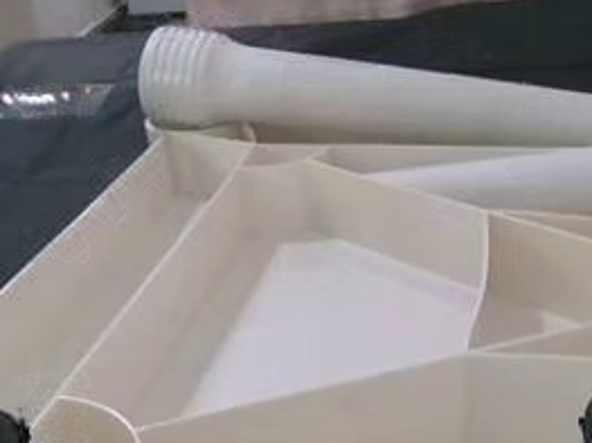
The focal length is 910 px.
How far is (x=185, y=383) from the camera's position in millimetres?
311

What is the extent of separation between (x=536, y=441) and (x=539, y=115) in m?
0.201

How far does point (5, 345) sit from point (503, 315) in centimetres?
17.3

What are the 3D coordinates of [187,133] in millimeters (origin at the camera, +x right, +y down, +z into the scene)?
(-54, -42, 467)

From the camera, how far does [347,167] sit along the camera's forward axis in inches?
17.25

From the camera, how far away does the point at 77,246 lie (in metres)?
0.366

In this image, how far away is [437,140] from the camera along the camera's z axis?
43.7 cm

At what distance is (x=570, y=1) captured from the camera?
822mm

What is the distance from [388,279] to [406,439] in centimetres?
12.1

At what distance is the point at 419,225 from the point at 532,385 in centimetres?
13.0

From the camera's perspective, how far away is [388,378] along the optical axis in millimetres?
259

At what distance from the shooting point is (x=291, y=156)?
44.4 cm

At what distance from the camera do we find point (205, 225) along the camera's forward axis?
0.383 metres

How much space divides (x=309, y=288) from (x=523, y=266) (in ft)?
0.275

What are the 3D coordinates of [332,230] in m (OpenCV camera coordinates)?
(0.016, 0.005, 0.417)

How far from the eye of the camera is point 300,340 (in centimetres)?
33.8

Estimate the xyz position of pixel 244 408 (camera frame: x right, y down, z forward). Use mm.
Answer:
(-14, 52, 249)

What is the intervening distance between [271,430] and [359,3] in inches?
48.66
